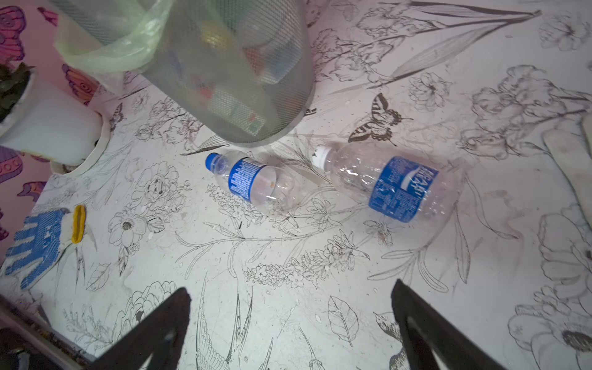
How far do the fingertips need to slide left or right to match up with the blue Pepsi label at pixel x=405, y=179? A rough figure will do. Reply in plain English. For the fingers to line up with the blue Pepsi label at pixel x=405, y=179, the hand should shift 5 inches to the right.
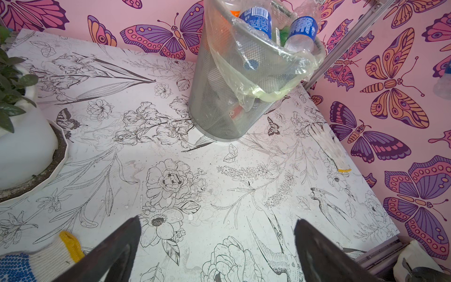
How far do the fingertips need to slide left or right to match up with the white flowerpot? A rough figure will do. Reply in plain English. For the fingers to line up with the white flowerpot, the hand should shift 12 inches to the left.
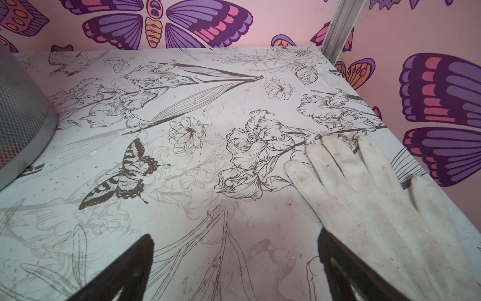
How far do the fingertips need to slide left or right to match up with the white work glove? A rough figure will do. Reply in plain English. For the fingers to line up with the white work glove, the hand should shift 6 inches to the right.
